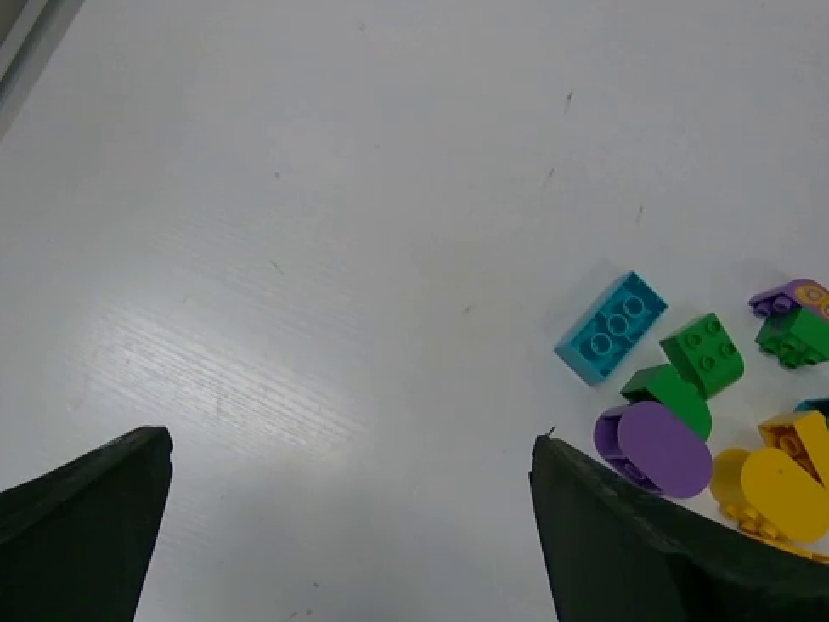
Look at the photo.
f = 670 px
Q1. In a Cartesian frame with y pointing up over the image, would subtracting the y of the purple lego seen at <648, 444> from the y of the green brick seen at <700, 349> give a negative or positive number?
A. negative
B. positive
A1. B

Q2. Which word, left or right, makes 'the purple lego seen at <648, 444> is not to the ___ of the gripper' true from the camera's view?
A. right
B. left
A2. B

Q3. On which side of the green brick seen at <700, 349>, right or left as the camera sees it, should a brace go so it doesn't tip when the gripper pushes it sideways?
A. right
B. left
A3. A

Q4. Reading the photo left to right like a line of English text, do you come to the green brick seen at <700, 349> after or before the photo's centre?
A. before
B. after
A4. B

